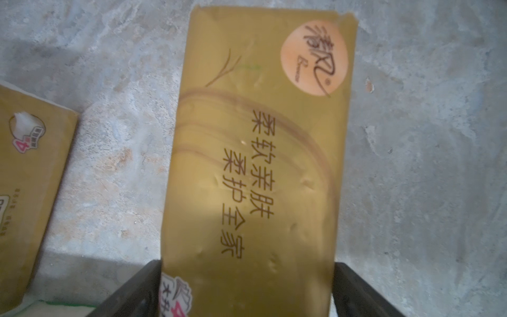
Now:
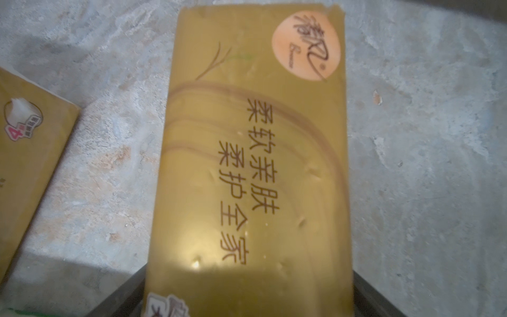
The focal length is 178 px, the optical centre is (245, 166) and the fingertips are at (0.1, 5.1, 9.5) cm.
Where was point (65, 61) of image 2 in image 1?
[57, 65]
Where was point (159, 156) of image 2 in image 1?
[163, 157]
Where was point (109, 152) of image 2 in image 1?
[111, 155]
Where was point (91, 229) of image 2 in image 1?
[103, 228]
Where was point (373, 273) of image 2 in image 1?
[362, 252]
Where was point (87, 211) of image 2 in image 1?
[98, 212]
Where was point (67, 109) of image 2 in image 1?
[67, 116]
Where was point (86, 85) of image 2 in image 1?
[81, 89]
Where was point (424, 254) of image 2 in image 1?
[409, 234]
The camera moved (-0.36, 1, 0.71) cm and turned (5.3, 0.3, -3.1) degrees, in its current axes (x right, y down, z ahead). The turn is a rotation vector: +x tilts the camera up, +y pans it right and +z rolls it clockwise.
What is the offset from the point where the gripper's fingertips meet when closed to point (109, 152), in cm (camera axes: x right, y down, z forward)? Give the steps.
In image 1: (111, 155)
Lens distortion: small
Corrected for the turn = (111, 155) rotated by (-5.3, -0.3, 3.1) degrees = (110, 164)
Parallax in y = 164 - 152 = 12 px
Pixels from centre = 164 - 166 = -2 px
Depth = (focal length * move down - pixels from centre * move ahead) / parallax = (178 * 1 - (-2) * 0.71) / 12 = (178 - (-1.42)) / 12 = 179.42 / 12 = 15.0 cm
Right of the camera = (x - centre x) * depth / focal length = (109 - 245) * 15.0 / 178 = -11.5 cm
Down from the camera = (y - centre y) * depth / focal length = (152 - 166) * 15.0 / 178 = -1.2 cm
From the fingertips = (right, down, depth) - fingertips = (-11.5, -1.2, 15.0) - (0.1, 5.1, 9.5) = (-11.6, -6.3, 5.5) cm
Would the fingertips close on that exact spot? no
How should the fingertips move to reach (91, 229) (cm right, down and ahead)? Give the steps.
In image 1: (103, 228)
Lens distortion: small, but non-square pixels can throw off triangulation
Depth by eye ~ 14.5 cm
Right of the camera ~ -12.6 cm
Down from the camera ~ 4.7 cm
From the fingertips = (right, down, depth) - fingertips = (-12.6, 4.7, 14.5) - (0.1, 5.1, 9.5) = (-12.7, -0.4, 5.0) cm
Would the fingertips close on that exact spot? no
